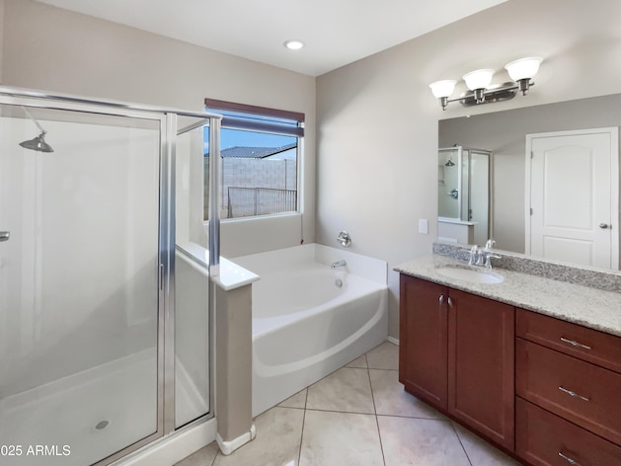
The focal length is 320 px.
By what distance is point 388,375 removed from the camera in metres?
2.37

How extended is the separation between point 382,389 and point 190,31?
116 inches

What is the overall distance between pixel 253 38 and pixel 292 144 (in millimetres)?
1118

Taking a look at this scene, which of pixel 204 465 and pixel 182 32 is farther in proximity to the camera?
pixel 182 32

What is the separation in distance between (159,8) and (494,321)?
2.71 m

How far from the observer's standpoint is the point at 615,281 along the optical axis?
1.64 metres

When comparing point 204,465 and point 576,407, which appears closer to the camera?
point 576,407

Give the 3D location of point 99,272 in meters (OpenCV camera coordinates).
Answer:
(-1.51, 0.29, 2.27)

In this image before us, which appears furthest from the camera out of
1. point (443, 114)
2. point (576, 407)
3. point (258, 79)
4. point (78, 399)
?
point (258, 79)

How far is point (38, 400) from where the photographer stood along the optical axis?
6.32 ft

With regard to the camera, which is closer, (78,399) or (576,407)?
(576,407)

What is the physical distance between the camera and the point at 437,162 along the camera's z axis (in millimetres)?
2429

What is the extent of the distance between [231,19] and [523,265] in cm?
250

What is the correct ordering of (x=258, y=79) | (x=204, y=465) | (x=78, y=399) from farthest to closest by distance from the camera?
(x=258, y=79)
(x=78, y=399)
(x=204, y=465)

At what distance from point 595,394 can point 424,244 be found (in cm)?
140

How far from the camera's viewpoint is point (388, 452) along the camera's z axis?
168 cm

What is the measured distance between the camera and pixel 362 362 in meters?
2.55

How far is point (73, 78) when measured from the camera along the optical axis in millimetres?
2141

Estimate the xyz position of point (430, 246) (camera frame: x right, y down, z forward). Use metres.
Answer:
(0.94, 0.10, 2.50)

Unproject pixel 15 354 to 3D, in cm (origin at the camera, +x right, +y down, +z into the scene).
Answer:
(-182, 75, 196)

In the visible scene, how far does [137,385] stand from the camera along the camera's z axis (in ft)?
6.41

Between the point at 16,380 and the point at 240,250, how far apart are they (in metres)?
1.74

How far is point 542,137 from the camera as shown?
6.28 feet
